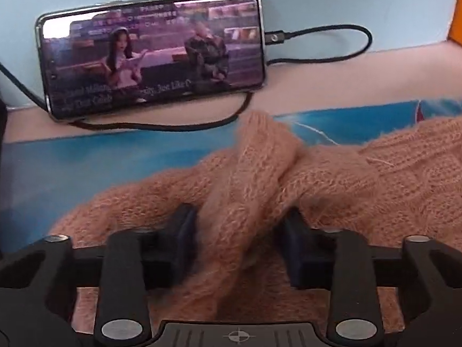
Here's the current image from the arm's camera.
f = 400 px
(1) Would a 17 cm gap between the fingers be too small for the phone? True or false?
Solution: False
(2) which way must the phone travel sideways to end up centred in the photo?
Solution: Right
